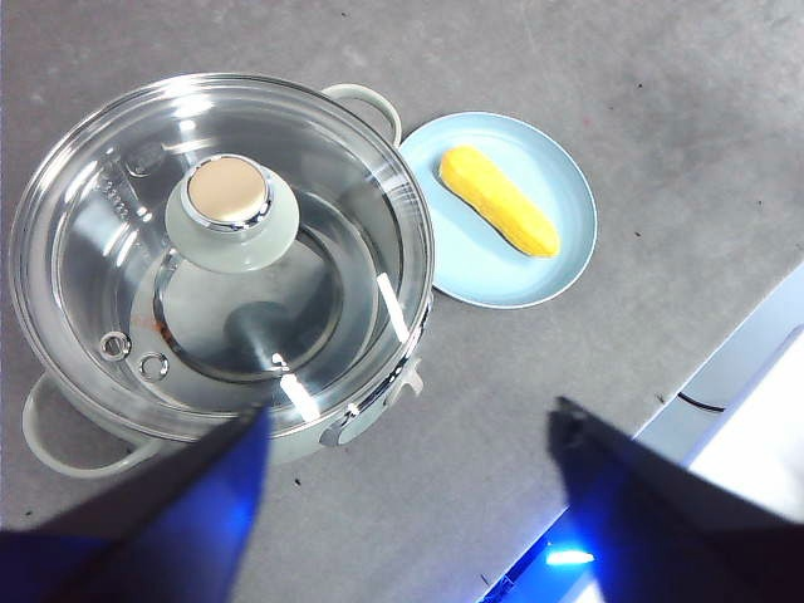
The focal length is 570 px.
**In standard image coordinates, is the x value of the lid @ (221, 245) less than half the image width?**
yes

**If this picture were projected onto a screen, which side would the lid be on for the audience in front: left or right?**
left

